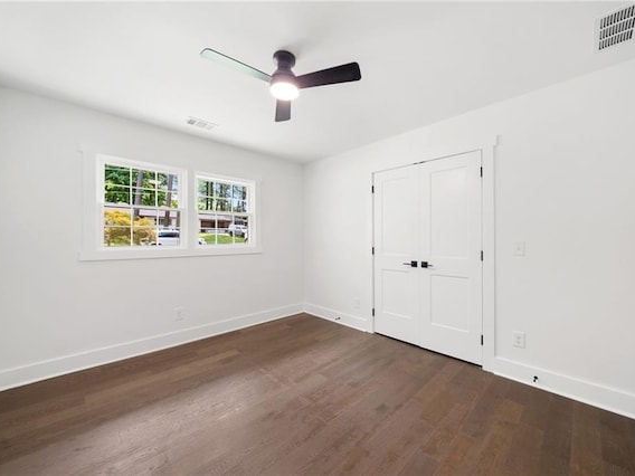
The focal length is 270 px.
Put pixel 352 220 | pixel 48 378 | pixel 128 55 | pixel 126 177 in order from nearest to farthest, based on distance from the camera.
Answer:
1. pixel 128 55
2. pixel 48 378
3. pixel 126 177
4. pixel 352 220

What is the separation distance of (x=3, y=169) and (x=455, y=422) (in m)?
4.28

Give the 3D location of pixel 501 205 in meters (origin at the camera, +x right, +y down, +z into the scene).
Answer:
(1.80, -0.32, 2.49)

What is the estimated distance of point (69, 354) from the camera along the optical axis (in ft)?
9.19

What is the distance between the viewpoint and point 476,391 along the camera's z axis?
7.33ft

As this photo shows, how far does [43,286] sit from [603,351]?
4884 mm

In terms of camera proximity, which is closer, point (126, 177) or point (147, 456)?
point (147, 456)

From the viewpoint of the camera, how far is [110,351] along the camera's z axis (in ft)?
9.81

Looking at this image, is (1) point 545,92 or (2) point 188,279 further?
(2) point 188,279

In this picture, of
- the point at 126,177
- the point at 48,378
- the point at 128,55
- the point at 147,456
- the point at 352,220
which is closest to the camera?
the point at 147,456

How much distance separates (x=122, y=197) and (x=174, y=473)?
2.78 metres

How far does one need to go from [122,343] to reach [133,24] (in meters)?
2.98

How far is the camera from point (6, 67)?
7.38 ft

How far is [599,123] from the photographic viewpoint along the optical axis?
6.53ft

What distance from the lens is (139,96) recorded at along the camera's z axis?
263 cm

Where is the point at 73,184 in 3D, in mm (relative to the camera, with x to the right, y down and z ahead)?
(-2412, -529, 2833)

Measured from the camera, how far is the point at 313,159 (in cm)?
450

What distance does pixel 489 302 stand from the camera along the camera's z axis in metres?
2.57

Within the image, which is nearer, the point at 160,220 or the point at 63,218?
the point at 63,218

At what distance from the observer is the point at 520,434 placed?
1736 mm

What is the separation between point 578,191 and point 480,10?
5.35 ft

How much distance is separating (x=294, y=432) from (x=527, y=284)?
2.33m

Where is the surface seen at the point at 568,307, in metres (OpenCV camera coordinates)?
(2.12, 0.59, 2.12)
